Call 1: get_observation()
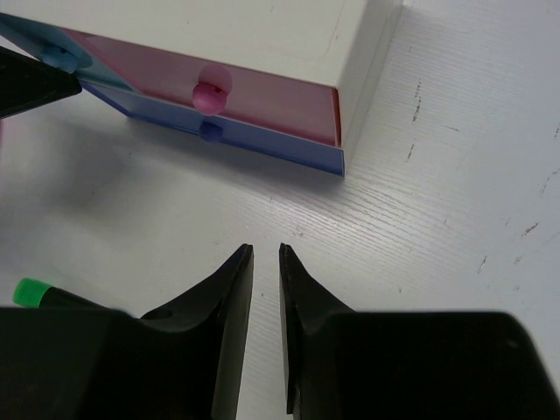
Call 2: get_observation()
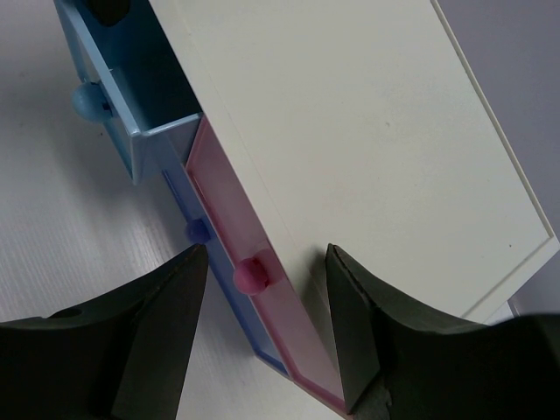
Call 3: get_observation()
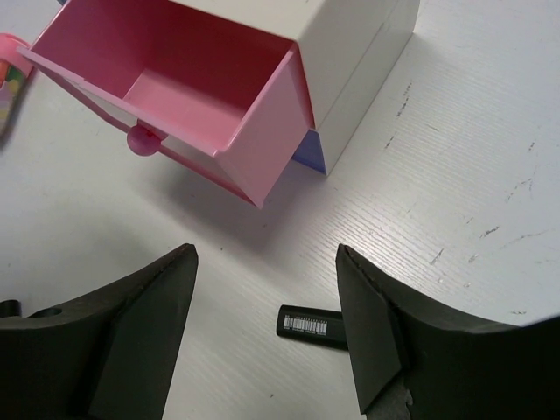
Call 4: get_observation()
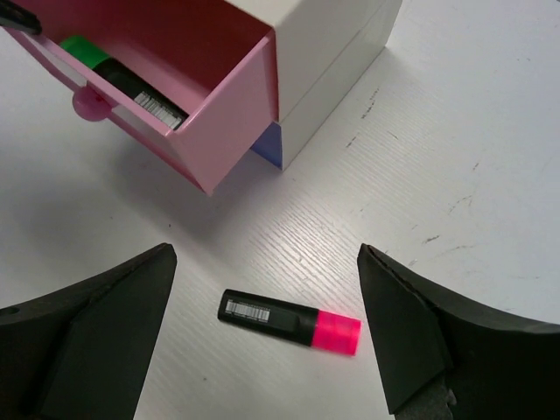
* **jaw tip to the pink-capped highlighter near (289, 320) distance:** 12 cm
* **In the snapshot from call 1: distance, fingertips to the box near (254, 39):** 9 cm
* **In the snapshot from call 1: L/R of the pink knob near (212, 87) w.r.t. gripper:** Left
